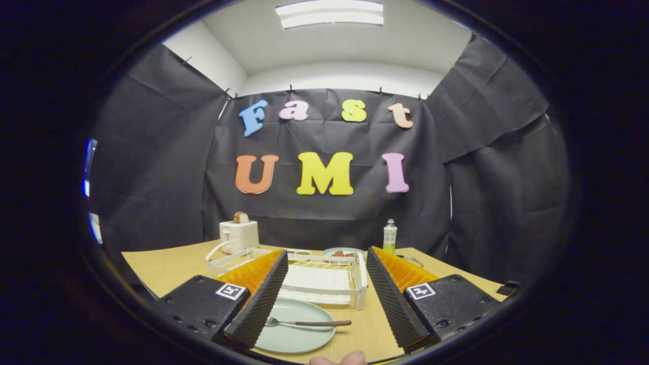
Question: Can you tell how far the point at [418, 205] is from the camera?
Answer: 100.5 cm or so.

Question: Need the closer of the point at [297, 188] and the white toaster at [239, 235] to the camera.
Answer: The white toaster at [239, 235], I think.

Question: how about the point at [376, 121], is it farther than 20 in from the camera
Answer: Yes

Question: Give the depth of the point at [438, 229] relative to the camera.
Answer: It's 95.2 cm away.

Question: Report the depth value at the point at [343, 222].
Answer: 98.2 cm from the camera.

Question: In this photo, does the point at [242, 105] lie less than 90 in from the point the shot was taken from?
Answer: Yes

